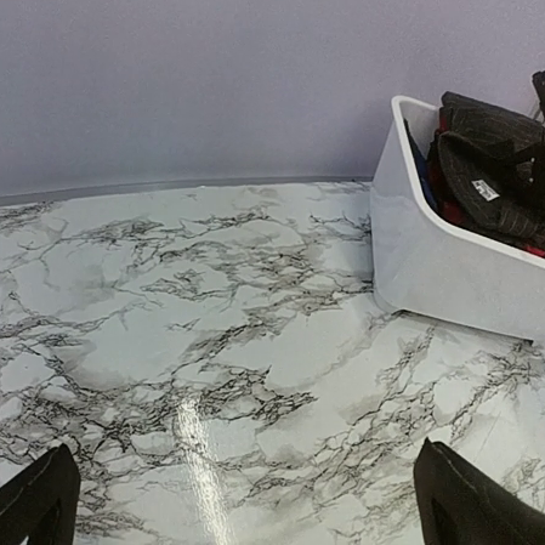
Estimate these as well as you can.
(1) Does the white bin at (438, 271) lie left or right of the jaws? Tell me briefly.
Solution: Right for the white bin at (438, 271).
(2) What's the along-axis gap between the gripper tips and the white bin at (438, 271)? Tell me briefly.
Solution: The white bin at (438, 271) is 28.1 cm ahead.
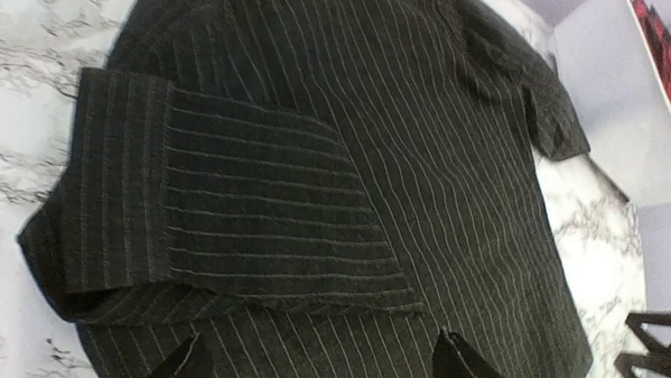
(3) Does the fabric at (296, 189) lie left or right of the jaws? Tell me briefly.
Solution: Left for the fabric at (296, 189).
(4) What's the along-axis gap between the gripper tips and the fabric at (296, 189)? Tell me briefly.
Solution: The fabric at (296, 189) is 13.5 cm ahead.
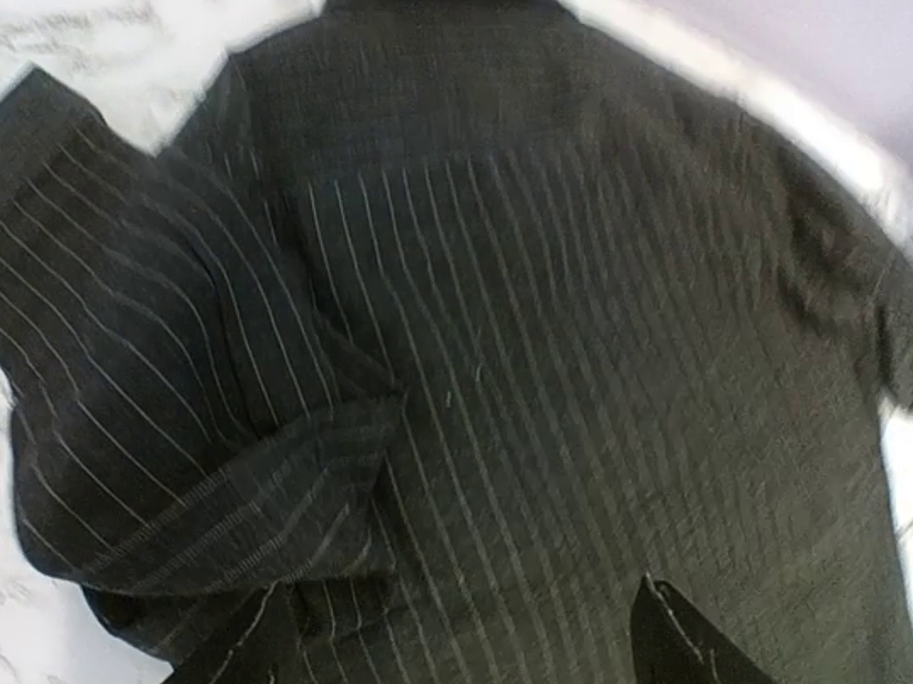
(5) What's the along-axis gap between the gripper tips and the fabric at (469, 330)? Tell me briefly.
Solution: The fabric at (469, 330) is 16.2 cm ahead.
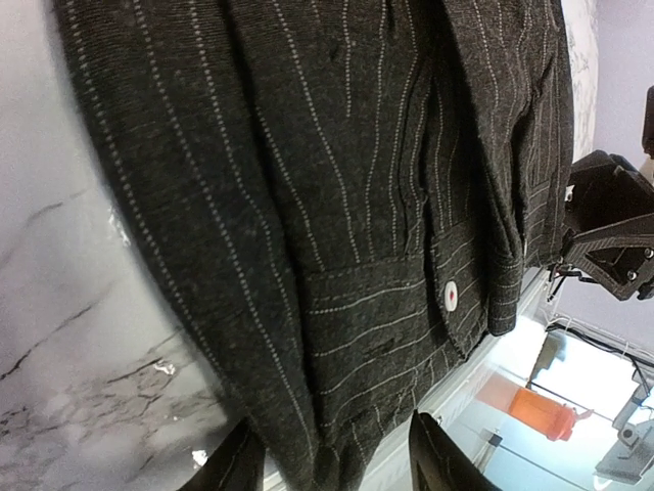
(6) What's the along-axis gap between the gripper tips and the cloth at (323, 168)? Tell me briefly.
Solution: The cloth at (323, 168) is 1.0 cm ahead.
